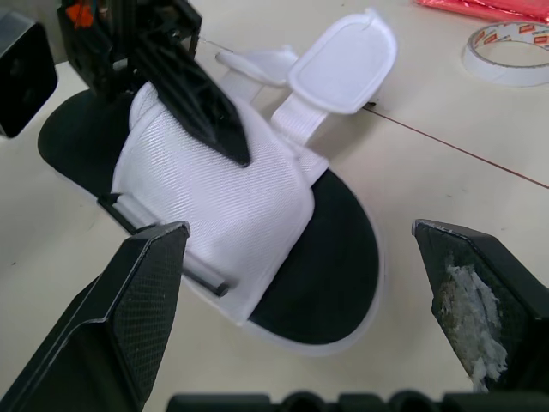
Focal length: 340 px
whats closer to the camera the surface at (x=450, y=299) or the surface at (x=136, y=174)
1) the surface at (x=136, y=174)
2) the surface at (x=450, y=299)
2
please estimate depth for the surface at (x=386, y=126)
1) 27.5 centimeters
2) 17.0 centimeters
1
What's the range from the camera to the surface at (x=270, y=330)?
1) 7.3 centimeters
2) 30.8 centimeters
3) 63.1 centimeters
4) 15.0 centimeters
4
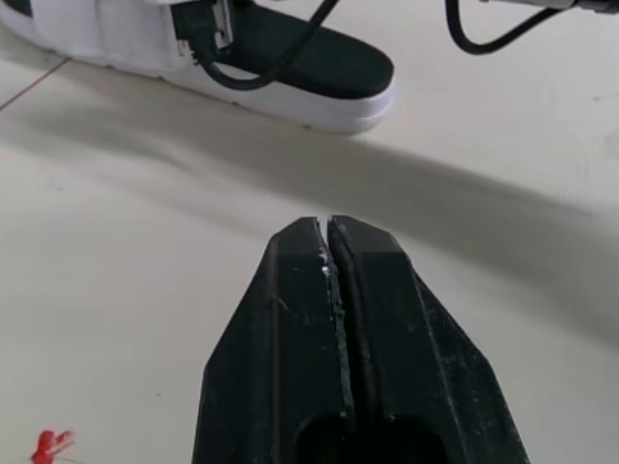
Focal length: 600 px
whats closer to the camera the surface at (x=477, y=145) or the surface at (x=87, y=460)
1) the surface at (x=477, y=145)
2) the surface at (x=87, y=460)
2
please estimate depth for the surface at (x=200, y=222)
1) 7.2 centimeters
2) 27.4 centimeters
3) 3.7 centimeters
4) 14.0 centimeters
2
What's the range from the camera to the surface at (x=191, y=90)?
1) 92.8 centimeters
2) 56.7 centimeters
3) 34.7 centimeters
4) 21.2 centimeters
3
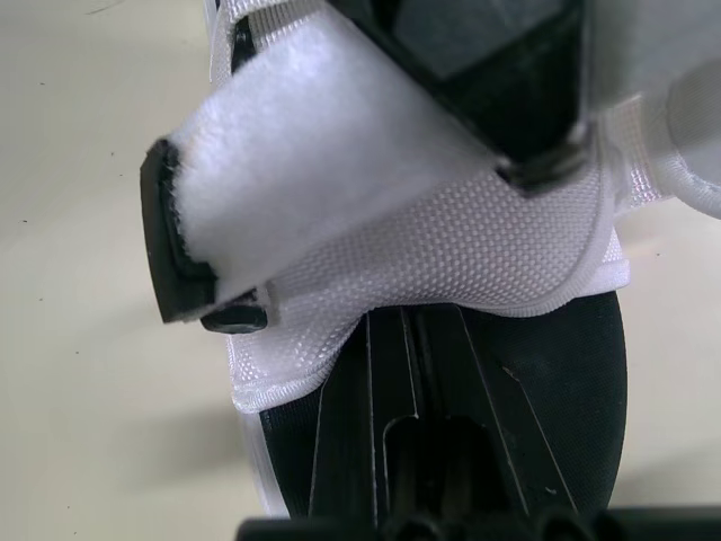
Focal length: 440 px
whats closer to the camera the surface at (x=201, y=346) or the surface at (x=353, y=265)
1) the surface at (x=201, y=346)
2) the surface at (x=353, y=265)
2
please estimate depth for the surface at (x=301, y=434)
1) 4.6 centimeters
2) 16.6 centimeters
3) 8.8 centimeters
3
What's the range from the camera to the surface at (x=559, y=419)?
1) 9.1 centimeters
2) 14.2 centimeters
1
